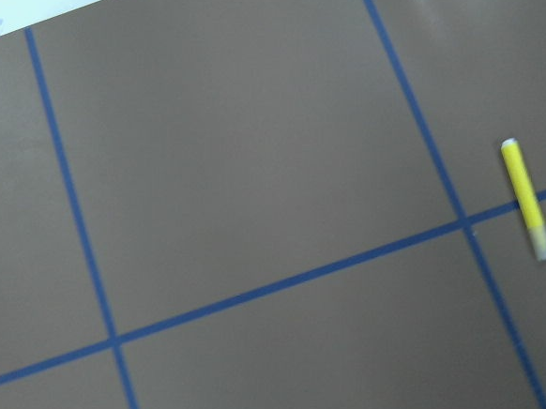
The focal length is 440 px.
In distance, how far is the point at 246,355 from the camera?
1.525 feet

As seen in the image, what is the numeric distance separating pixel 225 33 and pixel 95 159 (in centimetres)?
21.5

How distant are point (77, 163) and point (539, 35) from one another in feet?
1.828

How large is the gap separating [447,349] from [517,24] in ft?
1.245

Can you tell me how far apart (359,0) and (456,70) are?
141 mm

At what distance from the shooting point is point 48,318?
48.1 cm

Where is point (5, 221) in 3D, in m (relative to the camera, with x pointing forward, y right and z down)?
(0.501, -0.309, 0.020)

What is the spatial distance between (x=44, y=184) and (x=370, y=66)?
1.321 feet

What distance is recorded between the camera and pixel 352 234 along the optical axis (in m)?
0.480

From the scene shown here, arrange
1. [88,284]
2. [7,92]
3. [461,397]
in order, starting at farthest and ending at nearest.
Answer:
[7,92], [88,284], [461,397]

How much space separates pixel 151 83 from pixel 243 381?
1.171 feet

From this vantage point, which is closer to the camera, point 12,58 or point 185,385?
point 185,385

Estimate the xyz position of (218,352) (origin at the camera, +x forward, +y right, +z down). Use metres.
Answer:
(0.467, -0.059, 0.160)

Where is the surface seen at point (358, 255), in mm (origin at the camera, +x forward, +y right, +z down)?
(476, 94, 56)

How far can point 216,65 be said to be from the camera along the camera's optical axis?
0.521 meters

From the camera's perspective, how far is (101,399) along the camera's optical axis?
46.4cm

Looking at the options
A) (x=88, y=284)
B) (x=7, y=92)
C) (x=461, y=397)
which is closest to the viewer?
(x=461, y=397)

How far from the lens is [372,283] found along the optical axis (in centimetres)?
47.0

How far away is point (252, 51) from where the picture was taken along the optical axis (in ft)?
1.710

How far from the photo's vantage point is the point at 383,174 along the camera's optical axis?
1.605 ft

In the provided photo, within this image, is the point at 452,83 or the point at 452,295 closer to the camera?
the point at 452,295

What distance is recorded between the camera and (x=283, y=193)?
0.491 m
